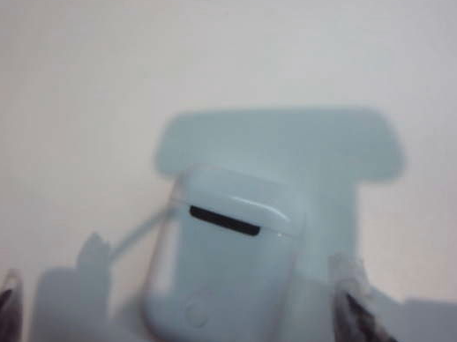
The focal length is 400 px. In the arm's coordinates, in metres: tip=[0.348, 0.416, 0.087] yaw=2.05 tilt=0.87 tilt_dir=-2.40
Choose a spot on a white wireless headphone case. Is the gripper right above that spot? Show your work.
White wireless headphone case: pixel (220, 273)
Spot straight below the gripper: (209, 288)
Offset right in the picture ≈ 0.003 m
Offset up in the picture ≈ 0.004 m
Picture right, in the arm's axes = (cos(yaw), sin(yaw)) = (cos(2.05), sin(2.05)) = (-0.461, 0.887)
Picture up, in the arm's axes = (-sin(yaw), cos(yaw)) = (-0.887, -0.461)
Move = offset right × picture right + offset up × picture up = 0.003 × (-0.461, 0.887) + 0.004 × (-0.887, -0.461) = (-0.005, 0.001) m
Goal = tip + move = (0.348, 0.416) + (-0.005, 0.001) = (0.343, 0.417) m
Length of the move = √((-0.005)² + 0.001²) = 0.005 m
Lined up (within 0.02 m)? 0.005 < 0.02, so yes
